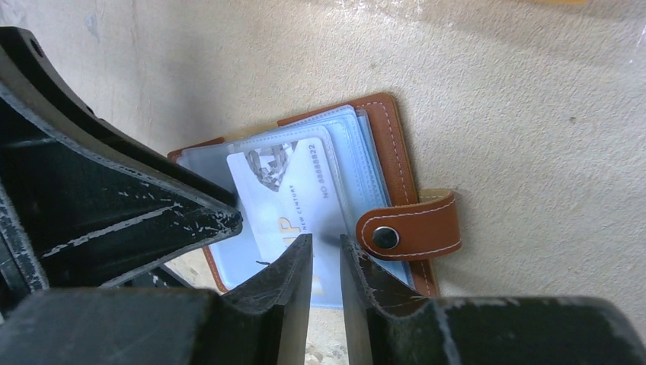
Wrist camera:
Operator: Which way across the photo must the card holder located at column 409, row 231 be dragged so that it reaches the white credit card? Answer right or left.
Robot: left
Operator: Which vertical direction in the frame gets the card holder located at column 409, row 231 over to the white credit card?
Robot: up
